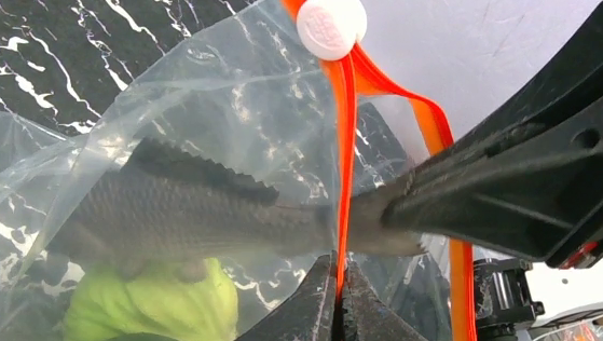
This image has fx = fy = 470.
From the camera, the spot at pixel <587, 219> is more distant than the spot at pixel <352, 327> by 0.093 metres.
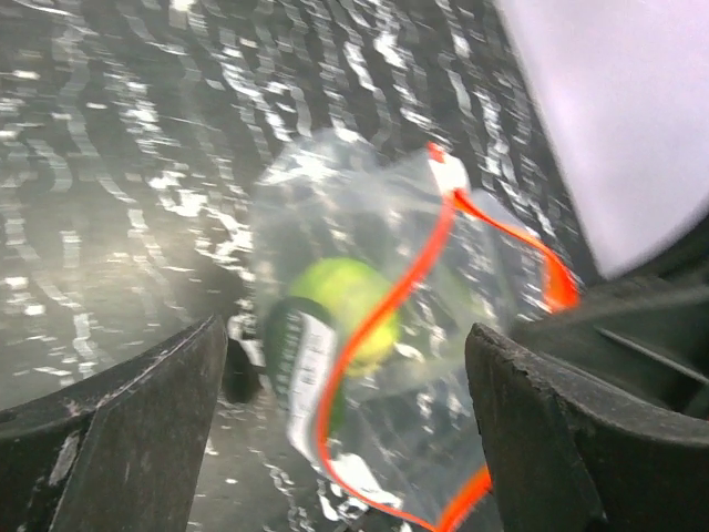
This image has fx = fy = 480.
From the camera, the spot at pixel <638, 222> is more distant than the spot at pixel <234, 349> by 0.282 metres.
